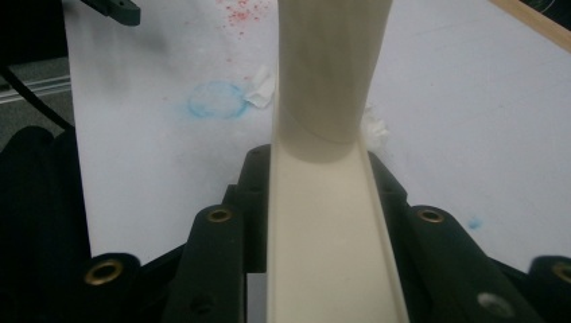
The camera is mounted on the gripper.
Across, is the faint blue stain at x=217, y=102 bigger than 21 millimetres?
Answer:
yes
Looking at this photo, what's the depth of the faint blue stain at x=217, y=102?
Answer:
It's 23.8 centimetres away.
